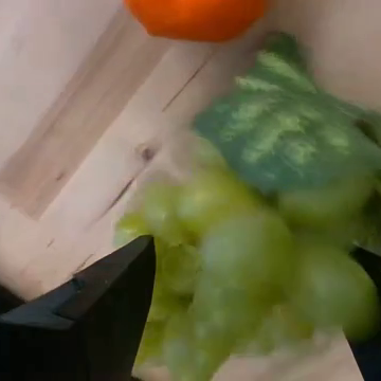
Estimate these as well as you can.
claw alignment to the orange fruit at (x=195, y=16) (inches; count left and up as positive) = (1, 3)
